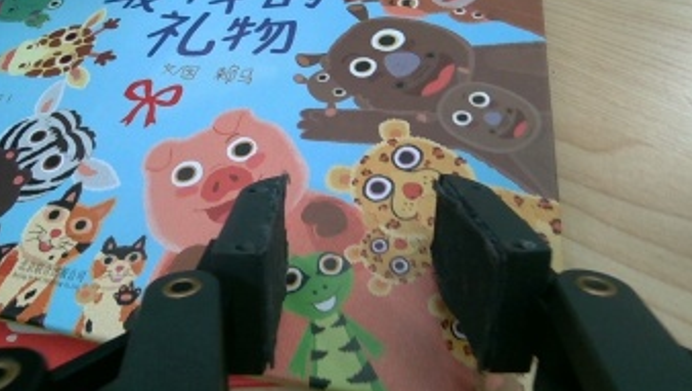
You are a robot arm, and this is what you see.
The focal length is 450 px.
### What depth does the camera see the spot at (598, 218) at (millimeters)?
137

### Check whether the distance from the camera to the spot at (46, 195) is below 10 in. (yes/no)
yes

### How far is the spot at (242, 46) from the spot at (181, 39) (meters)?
0.027

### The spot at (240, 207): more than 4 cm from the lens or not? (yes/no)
yes

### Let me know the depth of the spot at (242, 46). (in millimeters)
164

